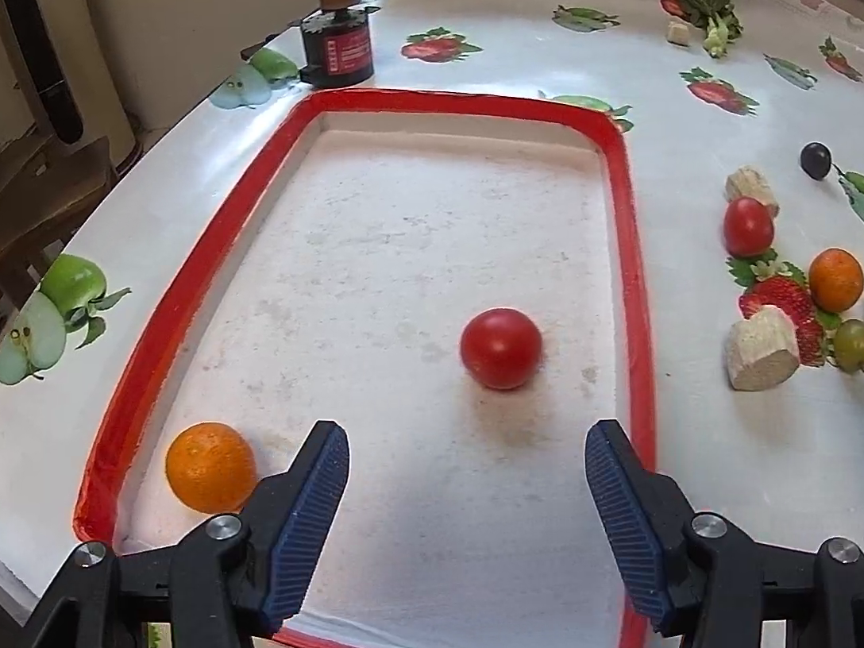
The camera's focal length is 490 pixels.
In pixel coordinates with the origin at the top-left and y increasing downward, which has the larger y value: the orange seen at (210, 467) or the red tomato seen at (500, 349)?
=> The orange.
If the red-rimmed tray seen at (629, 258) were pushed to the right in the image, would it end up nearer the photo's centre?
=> No.
